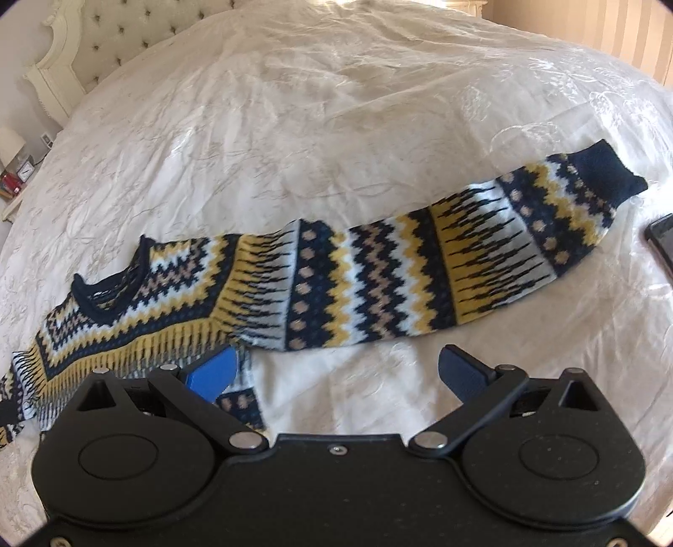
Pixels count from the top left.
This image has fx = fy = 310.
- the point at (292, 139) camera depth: 43 centimetres
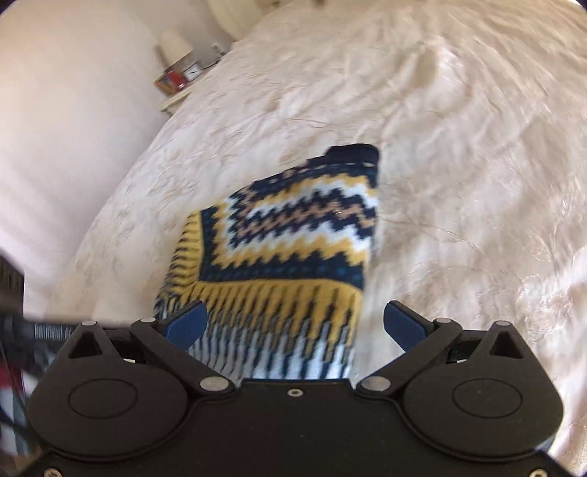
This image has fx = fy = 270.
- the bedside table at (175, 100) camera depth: 146 centimetres
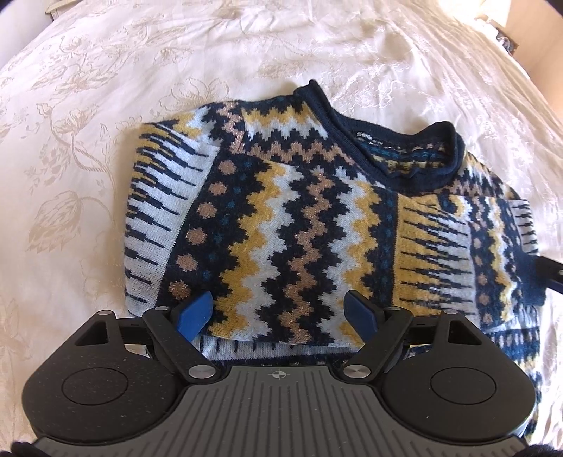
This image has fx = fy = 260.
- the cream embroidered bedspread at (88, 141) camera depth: 18 centimetres
